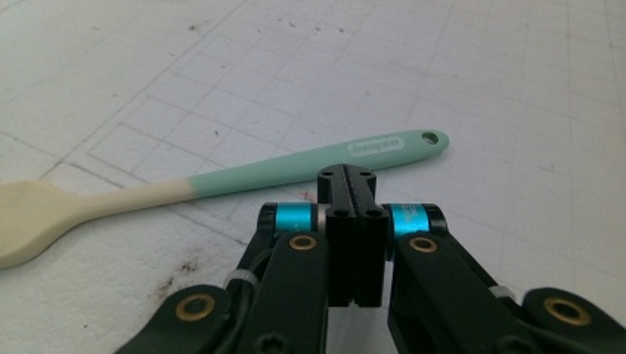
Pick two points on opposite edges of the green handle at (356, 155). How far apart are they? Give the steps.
Actual size ≈ 10.8 cm
Edges: (190, 183), (448, 140)
Size in pixels = √((448 − 190)² + (183 − 140)²) = 262 px
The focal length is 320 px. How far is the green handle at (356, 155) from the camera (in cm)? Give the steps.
Depth = focal length × actual size ÷ size in pixels = 320 × 10.8 ÷ 262 = 13.2 cm
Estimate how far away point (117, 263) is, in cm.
11.0
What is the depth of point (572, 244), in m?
0.119
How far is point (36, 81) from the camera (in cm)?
16.2
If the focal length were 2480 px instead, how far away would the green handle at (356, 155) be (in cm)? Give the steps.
Depth = focal length × actual size ÷ size in pixels = 2480 × 10.8 ÷ 262 = 102.2 cm
